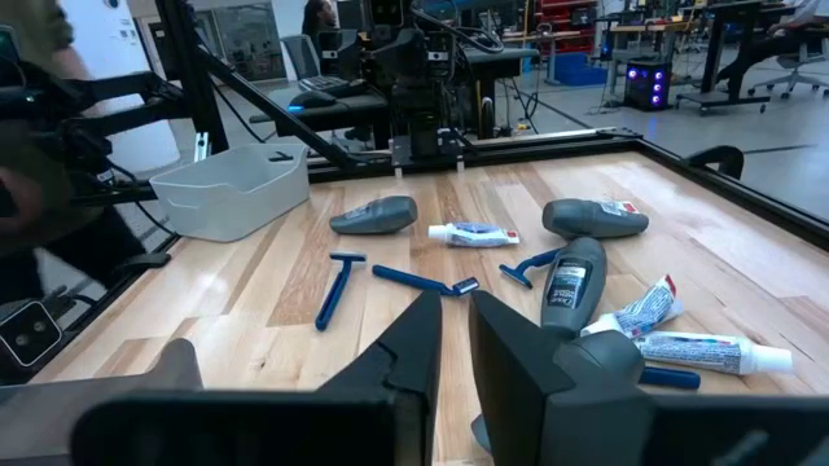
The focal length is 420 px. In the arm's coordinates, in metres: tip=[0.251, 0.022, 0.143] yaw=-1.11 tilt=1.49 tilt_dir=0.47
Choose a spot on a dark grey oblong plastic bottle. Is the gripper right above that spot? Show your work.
Dark grey oblong plastic bottle: at (577, 218)
Going straight down, the gripper lands: below the picture
Gap right in the picture: about 0.152 m
Gap up in the picture: about 0.326 m
Picture right, in the arm's axes = (cos(yaw), sin(yaw)) = (cos(-1.11), sin(-1.11)) = (0.445, -0.896)
Picture up, in the arm's axes = (-sin(yaw), cos(yaw)) = (0.896, 0.445)
Move = gap right * picture right + gap up * picture up = 0.152 * (0.445, -0.896) + 0.326 * (0.896, 0.445) = (0.360, 0.009) m
Goal = tip + move = (0.251, 0.022) + (0.360, 0.009) = (0.611, 0.031) m
Distance to move = sqrt(0.360^2 + 0.009^2) = 0.360 m
Lined up (within 0.02 m)? 0.360 >= 0.02, so no
